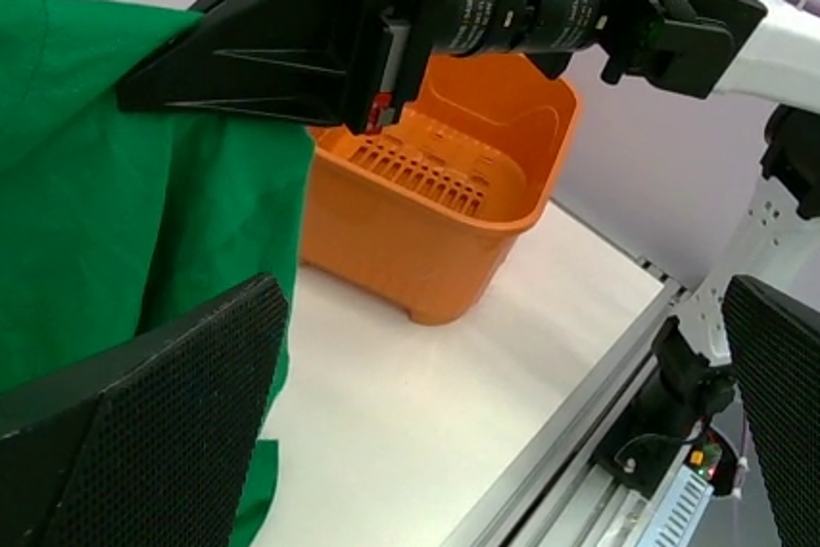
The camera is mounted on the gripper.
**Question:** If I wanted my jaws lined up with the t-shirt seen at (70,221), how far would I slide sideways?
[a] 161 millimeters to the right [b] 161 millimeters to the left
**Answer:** b

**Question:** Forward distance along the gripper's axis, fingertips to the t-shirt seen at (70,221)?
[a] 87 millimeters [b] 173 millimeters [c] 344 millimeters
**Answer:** a

